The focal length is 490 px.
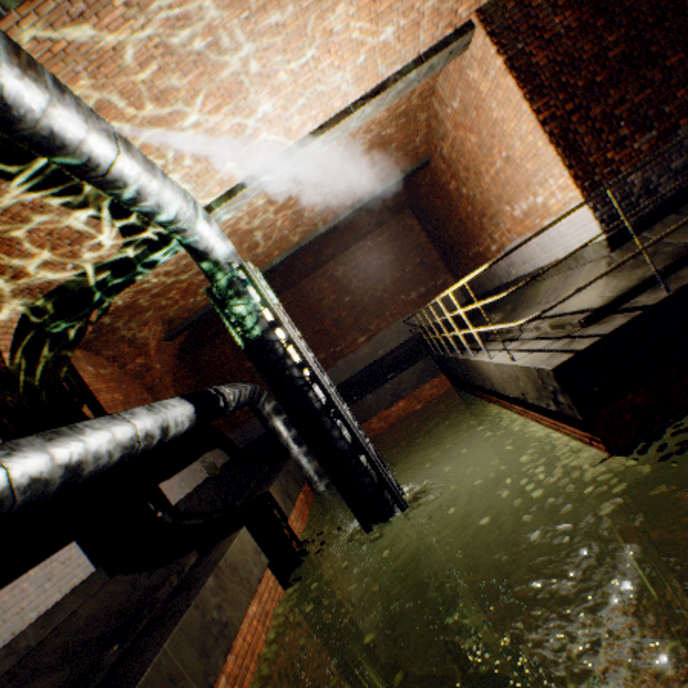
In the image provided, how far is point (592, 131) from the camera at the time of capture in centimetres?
754

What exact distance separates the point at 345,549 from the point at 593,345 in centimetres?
865

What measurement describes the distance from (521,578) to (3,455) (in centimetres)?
1039

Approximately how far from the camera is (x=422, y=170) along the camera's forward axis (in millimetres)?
13284

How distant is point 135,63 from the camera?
16.7ft

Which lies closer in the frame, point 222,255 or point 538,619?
point 222,255

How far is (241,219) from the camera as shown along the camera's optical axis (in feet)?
33.4

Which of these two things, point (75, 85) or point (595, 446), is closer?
point (75, 85)

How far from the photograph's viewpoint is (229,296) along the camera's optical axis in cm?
769

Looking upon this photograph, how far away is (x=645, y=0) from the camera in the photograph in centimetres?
753

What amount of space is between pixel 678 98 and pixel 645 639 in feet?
26.0

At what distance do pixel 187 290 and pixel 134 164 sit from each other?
22.1 feet

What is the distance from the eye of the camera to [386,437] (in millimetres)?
15330

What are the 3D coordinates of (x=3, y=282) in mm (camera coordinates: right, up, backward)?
(-4571, 783, -6845)

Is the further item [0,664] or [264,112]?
[264,112]

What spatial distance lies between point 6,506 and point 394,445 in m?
12.7

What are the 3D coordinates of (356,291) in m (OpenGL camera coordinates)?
(0.45, 1.75, -17.66)

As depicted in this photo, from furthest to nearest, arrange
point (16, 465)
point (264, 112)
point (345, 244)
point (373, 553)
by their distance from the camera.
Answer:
point (345, 244)
point (373, 553)
point (264, 112)
point (16, 465)

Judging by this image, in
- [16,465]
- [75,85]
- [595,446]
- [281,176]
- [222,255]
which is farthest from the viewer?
[281,176]

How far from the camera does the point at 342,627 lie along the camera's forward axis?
845cm

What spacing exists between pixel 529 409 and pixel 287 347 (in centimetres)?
391

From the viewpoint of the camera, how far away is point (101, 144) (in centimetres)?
470

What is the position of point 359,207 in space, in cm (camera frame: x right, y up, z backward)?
(40, 334, -1279)
